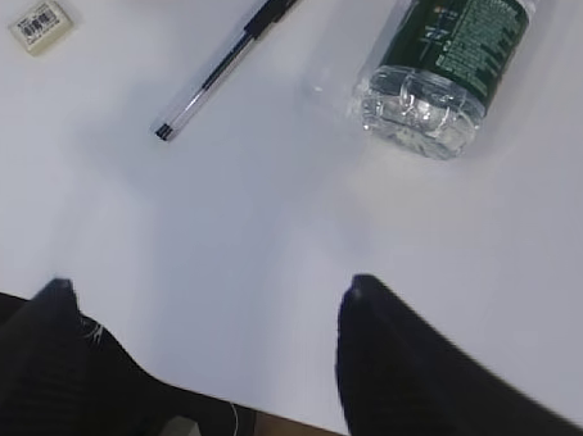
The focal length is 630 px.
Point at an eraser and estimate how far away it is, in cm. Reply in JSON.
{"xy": [40, 23], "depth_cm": 38.9}
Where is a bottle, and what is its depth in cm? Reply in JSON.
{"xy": [453, 26], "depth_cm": 31.3}
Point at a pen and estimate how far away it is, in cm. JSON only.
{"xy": [242, 48], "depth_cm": 38.0}
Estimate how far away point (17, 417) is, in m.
0.084
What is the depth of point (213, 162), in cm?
37.5
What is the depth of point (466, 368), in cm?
8.5
